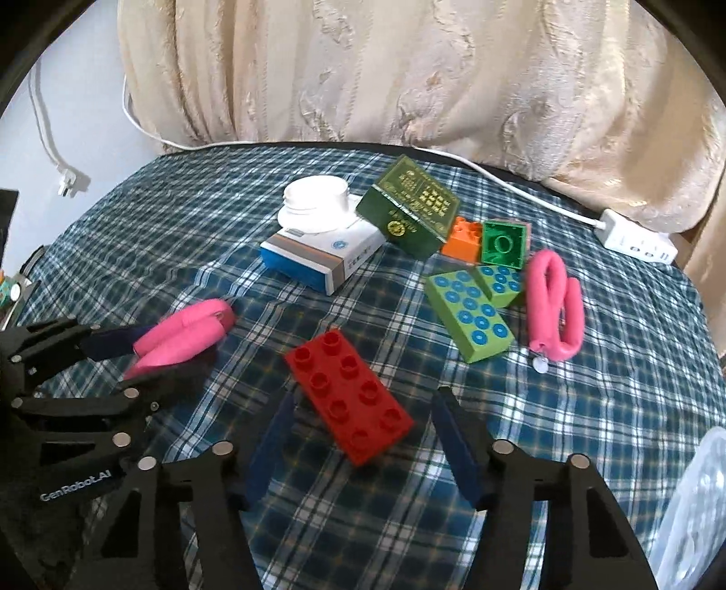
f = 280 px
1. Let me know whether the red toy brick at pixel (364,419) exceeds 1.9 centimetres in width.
yep
